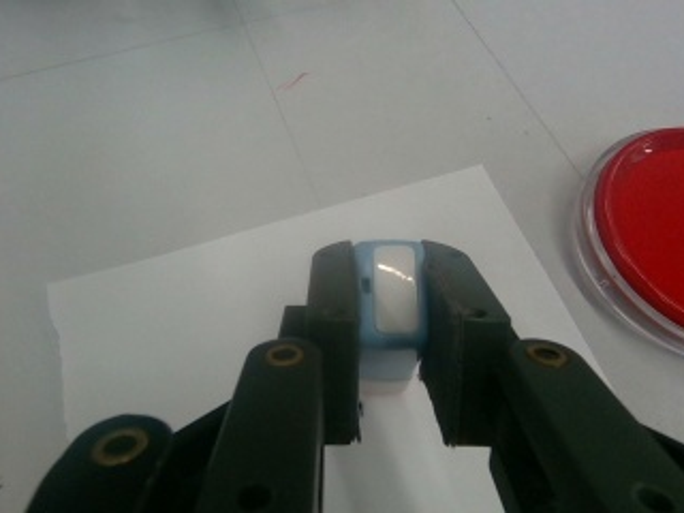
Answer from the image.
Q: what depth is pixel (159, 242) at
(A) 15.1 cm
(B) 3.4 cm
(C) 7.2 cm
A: A
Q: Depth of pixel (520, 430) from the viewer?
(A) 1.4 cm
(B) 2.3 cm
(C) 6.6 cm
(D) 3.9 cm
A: C
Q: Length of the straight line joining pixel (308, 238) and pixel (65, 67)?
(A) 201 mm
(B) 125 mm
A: B
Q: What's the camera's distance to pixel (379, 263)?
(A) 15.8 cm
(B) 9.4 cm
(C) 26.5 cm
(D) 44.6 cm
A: B
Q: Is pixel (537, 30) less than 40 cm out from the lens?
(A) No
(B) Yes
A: B
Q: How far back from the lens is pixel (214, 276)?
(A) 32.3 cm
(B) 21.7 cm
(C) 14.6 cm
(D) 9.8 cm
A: C
